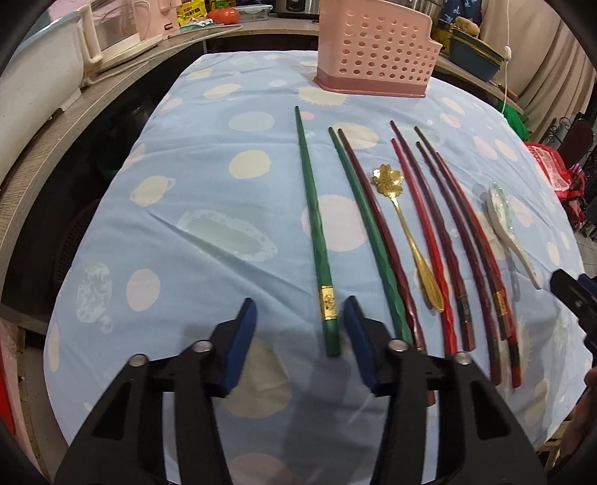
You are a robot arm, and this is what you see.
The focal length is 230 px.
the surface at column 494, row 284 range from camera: 5.2 in
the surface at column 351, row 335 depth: 4.1 in
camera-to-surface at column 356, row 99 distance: 9.7 in
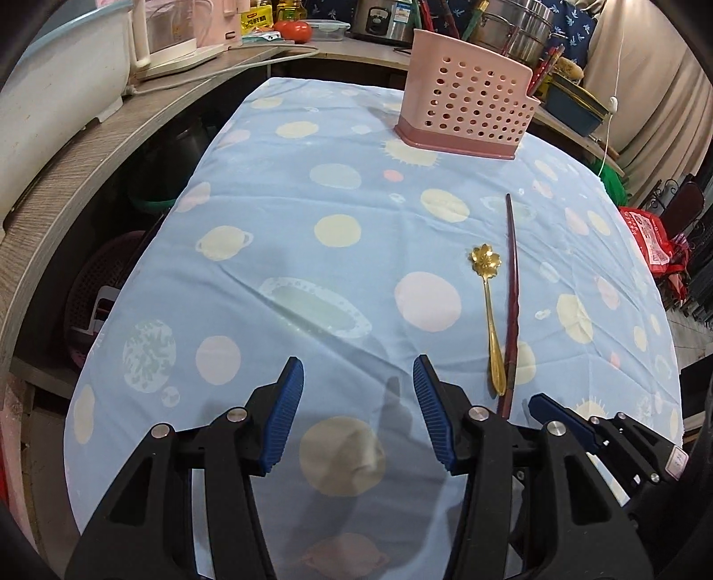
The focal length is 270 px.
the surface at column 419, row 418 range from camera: 5.6 in
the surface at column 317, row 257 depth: 7.5 in
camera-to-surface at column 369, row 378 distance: 6.0 in
